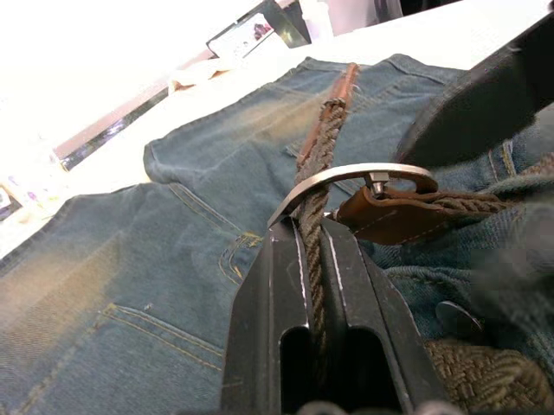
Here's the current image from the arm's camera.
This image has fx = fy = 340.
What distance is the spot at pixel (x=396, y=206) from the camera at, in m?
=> approx. 0.102 m
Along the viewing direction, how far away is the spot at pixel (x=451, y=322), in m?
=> approx. 0.116 m
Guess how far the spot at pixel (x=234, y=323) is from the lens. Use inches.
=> approx. 2.5 in
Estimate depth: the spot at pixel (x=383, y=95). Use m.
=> approx. 0.319 m
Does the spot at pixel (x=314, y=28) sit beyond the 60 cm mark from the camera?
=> yes
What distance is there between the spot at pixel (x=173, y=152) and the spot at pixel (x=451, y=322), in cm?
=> approx. 33.7 cm
